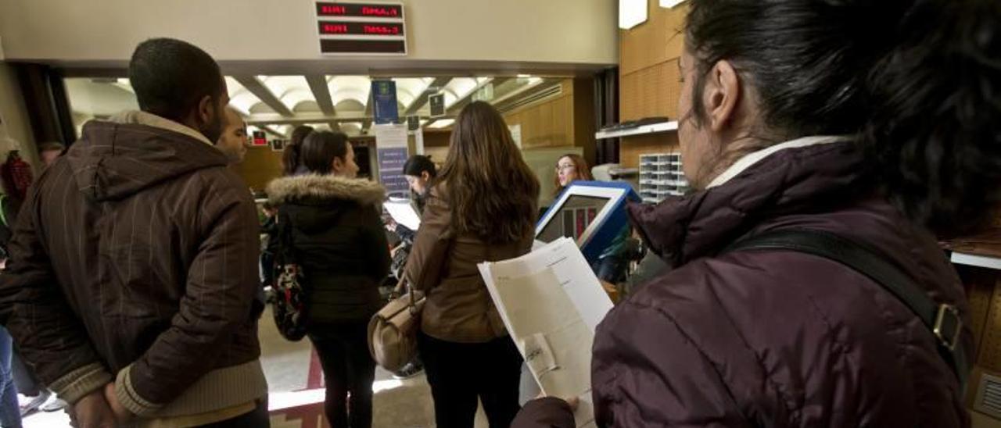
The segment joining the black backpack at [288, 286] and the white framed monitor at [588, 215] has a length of 101 cm.
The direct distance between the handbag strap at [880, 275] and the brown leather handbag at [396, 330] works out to 116 cm.
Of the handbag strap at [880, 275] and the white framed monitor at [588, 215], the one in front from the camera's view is the handbag strap.
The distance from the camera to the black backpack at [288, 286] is 165 cm.
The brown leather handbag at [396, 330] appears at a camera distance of 143 cm.
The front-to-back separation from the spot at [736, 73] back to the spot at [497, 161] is 71 cm.
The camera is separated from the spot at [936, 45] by 53 cm.
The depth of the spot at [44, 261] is 108 cm.
